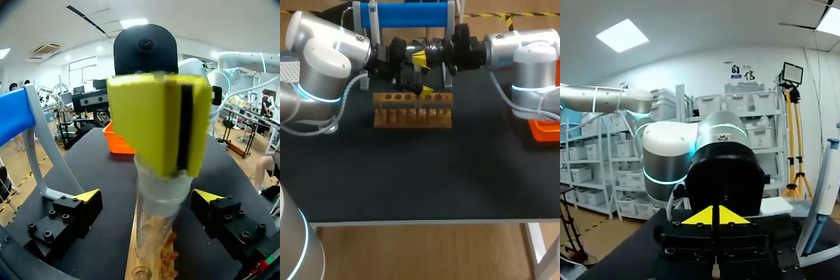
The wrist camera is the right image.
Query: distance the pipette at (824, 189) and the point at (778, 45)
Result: 2.82 m
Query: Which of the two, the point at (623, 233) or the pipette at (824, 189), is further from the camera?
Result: The point at (623, 233)
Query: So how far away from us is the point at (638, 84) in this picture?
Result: 2.66 m
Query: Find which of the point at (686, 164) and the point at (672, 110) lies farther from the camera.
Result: The point at (672, 110)
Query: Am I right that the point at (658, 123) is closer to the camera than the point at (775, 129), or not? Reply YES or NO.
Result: YES
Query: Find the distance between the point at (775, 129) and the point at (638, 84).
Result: 2.40 m
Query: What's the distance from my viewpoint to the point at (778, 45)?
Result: 2.15 m
